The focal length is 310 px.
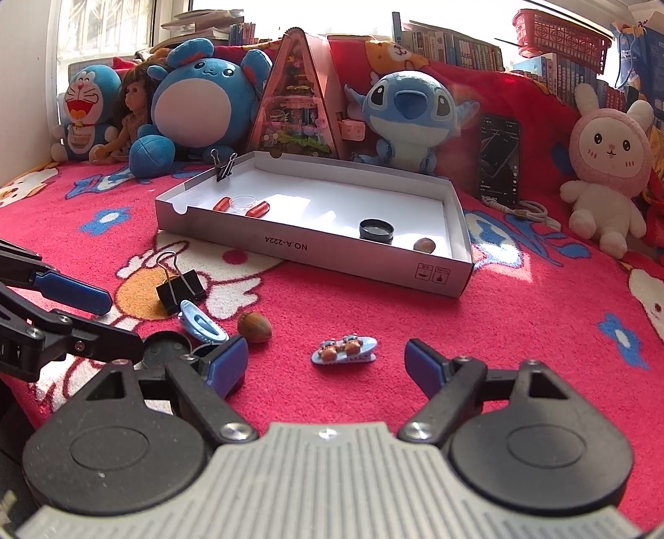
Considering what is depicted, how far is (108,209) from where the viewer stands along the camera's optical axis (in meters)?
0.327

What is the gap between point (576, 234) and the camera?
1.252ft

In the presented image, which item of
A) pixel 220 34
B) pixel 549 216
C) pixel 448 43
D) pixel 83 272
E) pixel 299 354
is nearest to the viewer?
pixel 299 354

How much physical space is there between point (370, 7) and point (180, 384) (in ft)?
2.877

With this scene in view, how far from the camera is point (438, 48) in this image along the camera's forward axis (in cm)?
48.2

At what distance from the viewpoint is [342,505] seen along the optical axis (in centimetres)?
3.7

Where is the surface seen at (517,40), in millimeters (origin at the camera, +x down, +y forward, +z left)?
(-500, 458, -411)

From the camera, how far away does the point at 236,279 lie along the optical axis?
24.0 centimetres

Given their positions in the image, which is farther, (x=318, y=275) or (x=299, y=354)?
(x=318, y=275)

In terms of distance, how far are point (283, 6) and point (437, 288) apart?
2.852ft

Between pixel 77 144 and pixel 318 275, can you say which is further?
pixel 77 144

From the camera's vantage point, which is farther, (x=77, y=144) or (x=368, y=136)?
(x=77, y=144)

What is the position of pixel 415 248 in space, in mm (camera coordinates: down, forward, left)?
(-20, 287, -78)

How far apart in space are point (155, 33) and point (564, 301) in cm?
119.8

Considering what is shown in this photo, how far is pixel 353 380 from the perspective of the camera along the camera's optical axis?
0.175 meters

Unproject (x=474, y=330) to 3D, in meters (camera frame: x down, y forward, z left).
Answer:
(0.045, 0.213, -0.105)

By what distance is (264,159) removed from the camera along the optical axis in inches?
18.09

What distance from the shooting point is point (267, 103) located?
1.525 feet

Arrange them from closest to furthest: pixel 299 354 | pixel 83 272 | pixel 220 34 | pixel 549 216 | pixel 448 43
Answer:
pixel 299 354 < pixel 83 272 < pixel 549 216 < pixel 448 43 < pixel 220 34

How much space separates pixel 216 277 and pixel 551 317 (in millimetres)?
287

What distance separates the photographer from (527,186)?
1.516ft

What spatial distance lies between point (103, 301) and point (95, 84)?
2.049 ft

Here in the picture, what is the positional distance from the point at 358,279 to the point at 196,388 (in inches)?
7.68
